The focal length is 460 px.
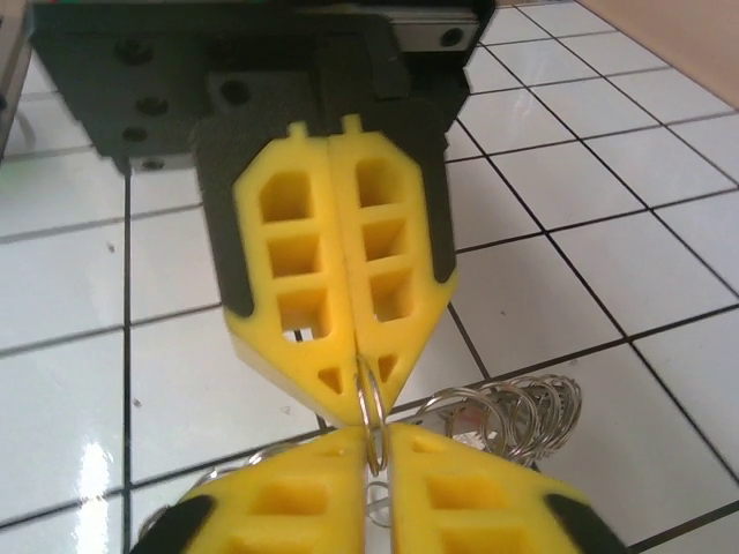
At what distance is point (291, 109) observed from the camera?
0.297 ft

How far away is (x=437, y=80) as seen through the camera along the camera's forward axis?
129mm

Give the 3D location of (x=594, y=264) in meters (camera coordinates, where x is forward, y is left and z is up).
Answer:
(0.329, -0.163, 0.012)

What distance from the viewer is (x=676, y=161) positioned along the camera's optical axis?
1.359ft

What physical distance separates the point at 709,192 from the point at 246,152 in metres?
0.439

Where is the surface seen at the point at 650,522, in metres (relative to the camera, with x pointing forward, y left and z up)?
(0.223, -0.139, -0.119)

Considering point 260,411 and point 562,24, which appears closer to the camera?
point 260,411

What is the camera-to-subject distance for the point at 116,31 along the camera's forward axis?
0.083 meters

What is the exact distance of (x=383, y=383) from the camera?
97mm

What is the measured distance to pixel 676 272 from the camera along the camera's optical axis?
32.8cm

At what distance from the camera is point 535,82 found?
0.495 meters

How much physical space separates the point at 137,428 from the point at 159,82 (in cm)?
20.4

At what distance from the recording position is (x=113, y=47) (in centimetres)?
8.5

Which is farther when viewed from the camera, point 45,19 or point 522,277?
point 522,277

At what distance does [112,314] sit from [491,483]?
281 millimetres

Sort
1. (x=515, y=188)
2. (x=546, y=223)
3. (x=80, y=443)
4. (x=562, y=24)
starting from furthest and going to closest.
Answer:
(x=562, y=24), (x=515, y=188), (x=546, y=223), (x=80, y=443)

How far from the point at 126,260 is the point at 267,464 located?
287 millimetres

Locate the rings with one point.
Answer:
(508, 413)
